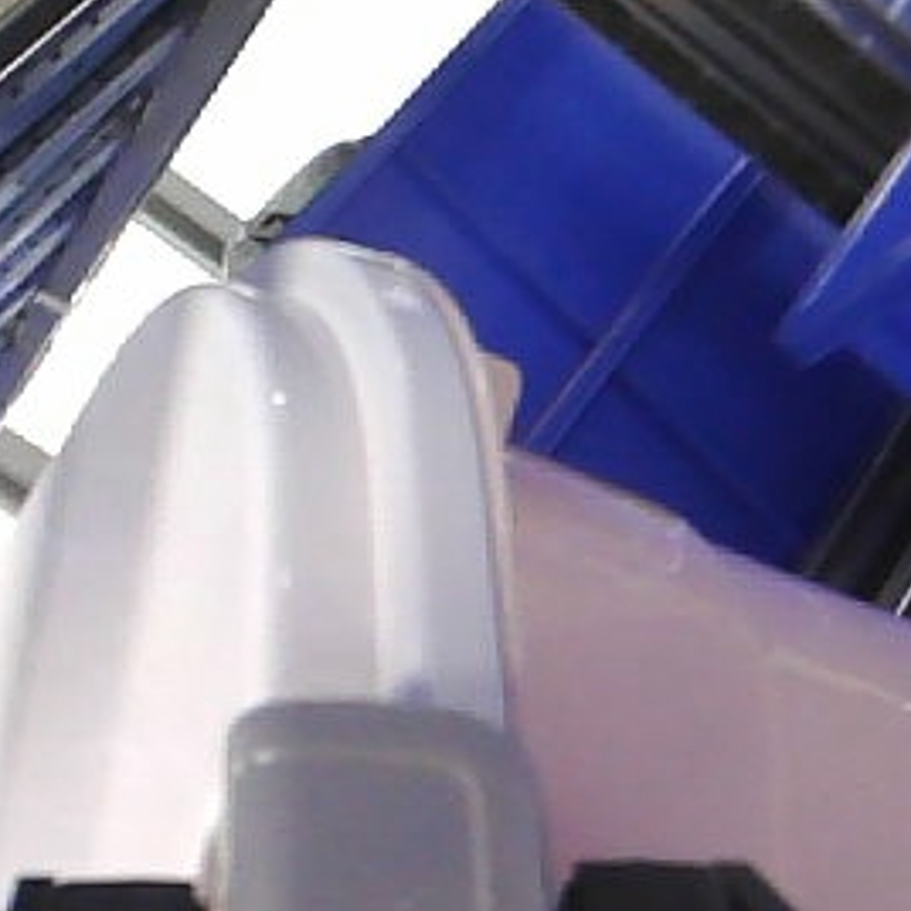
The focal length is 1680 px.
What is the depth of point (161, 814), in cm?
13.3
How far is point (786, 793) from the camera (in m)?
0.163
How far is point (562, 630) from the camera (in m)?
0.161
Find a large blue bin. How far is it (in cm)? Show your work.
Location: (613, 246)
Edge pixels: (403, 110), (852, 478)
Apparent span = √((852 - 403)² + (478 - 110)²) = 581 px
Real span ≈ 32.1 cm
Distance = focal length · real span / apparent span = 1680 · 32.1 / 581 = 92.8 cm
